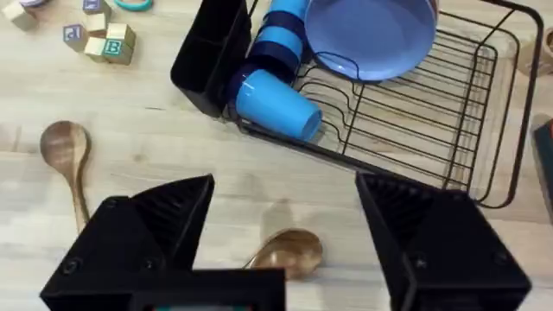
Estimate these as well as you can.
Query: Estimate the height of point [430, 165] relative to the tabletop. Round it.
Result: about 0 cm
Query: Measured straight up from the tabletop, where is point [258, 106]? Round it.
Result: about 9 cm
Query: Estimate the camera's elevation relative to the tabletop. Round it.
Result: about 48 cm
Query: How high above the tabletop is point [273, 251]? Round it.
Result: about 3 cm
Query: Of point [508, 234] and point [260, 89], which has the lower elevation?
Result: point [508, 234]
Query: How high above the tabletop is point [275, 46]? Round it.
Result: about 10 cm
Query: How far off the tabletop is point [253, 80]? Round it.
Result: about 10 cm
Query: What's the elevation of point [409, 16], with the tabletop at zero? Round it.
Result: about 13 cm
